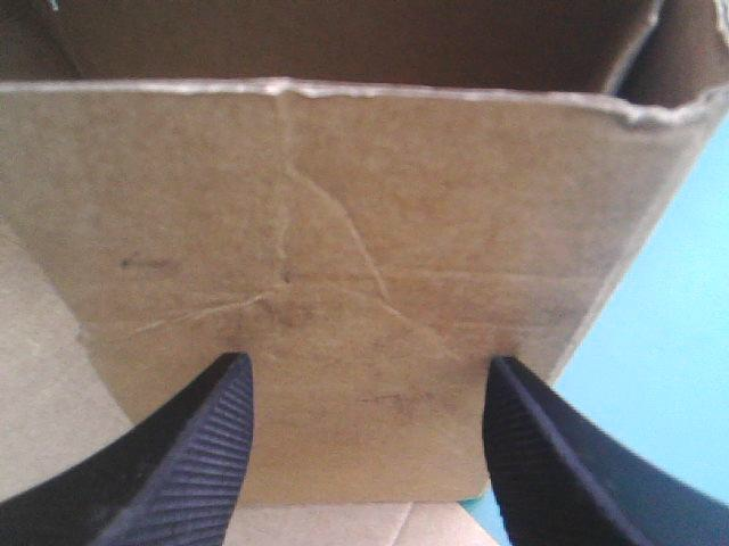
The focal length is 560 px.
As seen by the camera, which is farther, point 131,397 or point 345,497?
point 345,497

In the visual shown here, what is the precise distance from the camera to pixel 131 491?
2.74 inches

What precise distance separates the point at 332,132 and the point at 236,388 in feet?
0.175

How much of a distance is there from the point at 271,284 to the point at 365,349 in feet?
0.093

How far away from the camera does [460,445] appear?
0.523ft

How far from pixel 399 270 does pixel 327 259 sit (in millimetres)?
13

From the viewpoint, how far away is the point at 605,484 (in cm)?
7.4

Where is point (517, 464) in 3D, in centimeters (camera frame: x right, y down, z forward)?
(2.7, 3.9, 10.1)

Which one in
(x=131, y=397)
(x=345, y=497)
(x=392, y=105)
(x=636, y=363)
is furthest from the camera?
(x=636, y=363)

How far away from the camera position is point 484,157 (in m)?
0.085

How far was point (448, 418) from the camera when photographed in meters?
0.146

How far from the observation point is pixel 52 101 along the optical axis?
7.8cm

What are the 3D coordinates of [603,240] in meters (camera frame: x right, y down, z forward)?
(0.041, -0.001, 0.097)

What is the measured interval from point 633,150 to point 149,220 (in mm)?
78

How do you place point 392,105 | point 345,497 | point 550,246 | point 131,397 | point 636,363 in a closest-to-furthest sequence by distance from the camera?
1. point 392,105
2. point 550,246
3. point 131,397
4. point 345,497
5. point 636,363

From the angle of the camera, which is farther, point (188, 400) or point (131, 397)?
point (131, 397)

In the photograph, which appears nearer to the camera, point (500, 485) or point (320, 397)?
point (500, 485)

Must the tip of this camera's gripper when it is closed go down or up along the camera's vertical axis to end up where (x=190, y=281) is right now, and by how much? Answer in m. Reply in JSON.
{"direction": "up", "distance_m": 0.026}

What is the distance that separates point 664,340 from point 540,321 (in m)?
0.176

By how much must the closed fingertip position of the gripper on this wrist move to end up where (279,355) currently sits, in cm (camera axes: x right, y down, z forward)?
(-2.0, -0.8, 0.2)

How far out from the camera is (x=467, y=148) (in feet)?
0.274

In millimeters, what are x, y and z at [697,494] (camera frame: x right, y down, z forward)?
(43, 32, 73)

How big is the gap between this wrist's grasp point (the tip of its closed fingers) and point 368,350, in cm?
0.9

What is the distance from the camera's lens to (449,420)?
0.147 m

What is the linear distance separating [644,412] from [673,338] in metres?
0.041

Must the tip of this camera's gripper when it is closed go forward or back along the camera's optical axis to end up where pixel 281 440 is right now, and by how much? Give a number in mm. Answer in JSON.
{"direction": "forward", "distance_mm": 35}

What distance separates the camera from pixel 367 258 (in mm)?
101
